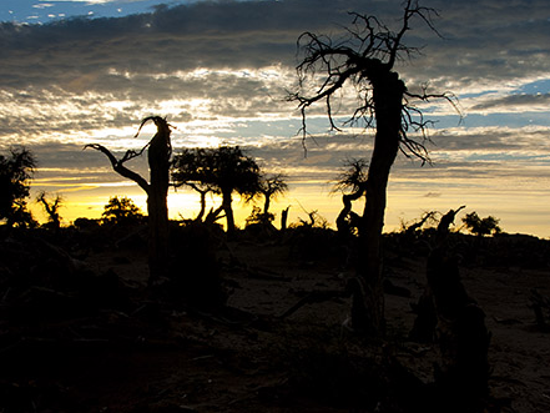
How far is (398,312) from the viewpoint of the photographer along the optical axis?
55.6ft

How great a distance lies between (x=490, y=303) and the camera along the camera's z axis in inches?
811

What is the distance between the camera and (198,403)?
6.40 meters

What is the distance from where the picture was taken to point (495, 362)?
11.0m

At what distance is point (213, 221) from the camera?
15.1 metres

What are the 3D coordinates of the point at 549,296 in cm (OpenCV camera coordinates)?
(999, 328, 2275)

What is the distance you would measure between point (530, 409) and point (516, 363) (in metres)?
3.40

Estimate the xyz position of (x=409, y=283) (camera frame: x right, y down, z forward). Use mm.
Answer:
(5023, 2890, 23390)

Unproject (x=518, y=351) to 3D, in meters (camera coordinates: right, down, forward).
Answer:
(4.94, 2.94, 12.72)

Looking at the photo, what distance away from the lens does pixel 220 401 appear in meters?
6.39

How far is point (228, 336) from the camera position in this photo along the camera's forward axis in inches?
394

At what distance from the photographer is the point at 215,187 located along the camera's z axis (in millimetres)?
43475

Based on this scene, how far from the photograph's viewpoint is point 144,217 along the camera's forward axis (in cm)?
3521
